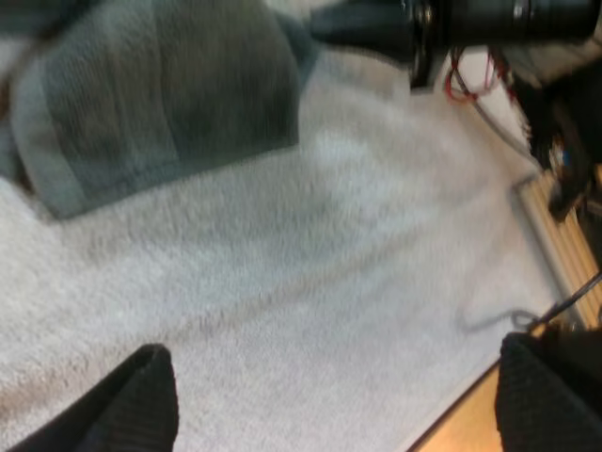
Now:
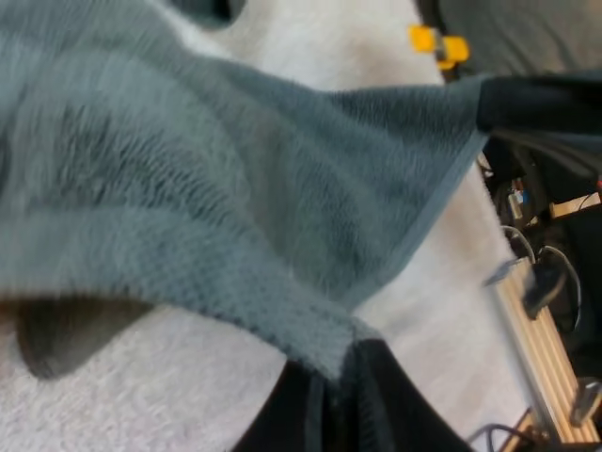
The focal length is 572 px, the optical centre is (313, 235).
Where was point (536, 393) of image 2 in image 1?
[562, 288]
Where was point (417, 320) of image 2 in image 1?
[442, 207]
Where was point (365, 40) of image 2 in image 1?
out of view
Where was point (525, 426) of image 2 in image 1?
[553, 320]
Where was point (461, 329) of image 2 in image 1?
[486, 223]
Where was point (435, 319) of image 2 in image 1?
[460, 210]
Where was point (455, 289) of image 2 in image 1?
[482, 189]
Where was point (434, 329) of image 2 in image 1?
[459, 218]
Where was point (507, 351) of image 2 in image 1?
[533, 250]
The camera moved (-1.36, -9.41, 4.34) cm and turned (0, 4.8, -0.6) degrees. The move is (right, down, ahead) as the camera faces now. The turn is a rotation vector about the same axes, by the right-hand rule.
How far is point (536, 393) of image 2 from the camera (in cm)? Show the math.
In image 1: (562, 288)
Lens distortion: small
With the camera's turn undone = (562, 288) rotated by (0, -4.8, 0.6) degrees = (506, 289)
Shift in y = 289 - 393 = -104 px
Pixels from centre = 289 - 235 = 54 px
Depth = (focal length × move down - pixels from centre × move ahead) / shift = (572 × (-9.41) - 54 × 4.34) / (-104) = (-5382.52 - 234.36) / (-104) = -5616.88 / (-104) = 54.0 cm
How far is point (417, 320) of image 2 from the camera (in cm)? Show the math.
In image 1: (442, 207)
Lens distortion: small
With the camera's turn undone = (442, 207) rotated by (0, -4.8, 0.6) degrees = (393, 209)
Shift in y = 209 - 320 = -111 px
Pixels from centre = 209 - 235 = -26 px
Depth = (focal length × move down - pixels from centre × move ahead) / shift = (572 × (-9.41) - (-26) × 4.34) / (-111) = (-5382.52 - (-112.84)) / (-111) = -5269.68 / (-111) = 47.5 cm
